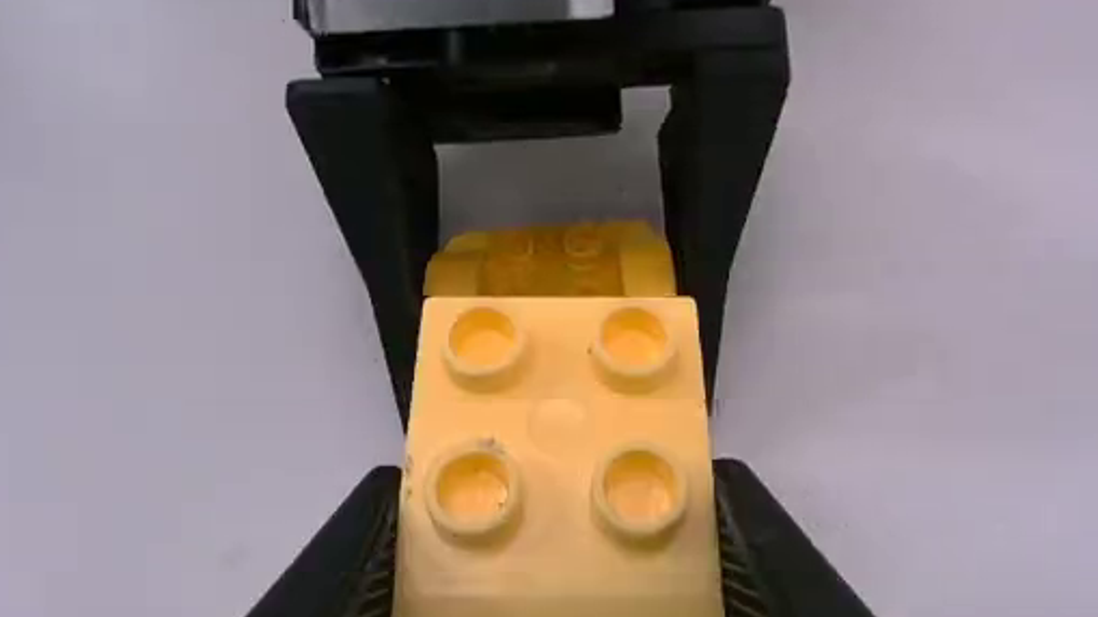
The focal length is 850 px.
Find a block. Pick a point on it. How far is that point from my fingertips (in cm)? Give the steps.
Where the fingertips would meet: at (569, 512), depth ≈ 9.5 cm
Block: at (557, 542), depth ≈ 8.3 cm
Ahead = object depth - fingertip depth = 8.3 - 9.5 = -1.2 cm
Right of the fingertips ≈ -0.1 cm
Down from the fingertips ≈ -0.1 cm
Total distance = √(ahead² + right² + down²) = √((-1.2)² + (-0.1)² + (-0.1)²) = 1.2 cm
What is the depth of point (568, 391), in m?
0.092
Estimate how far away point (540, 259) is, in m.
0.179
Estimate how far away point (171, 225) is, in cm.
23.7
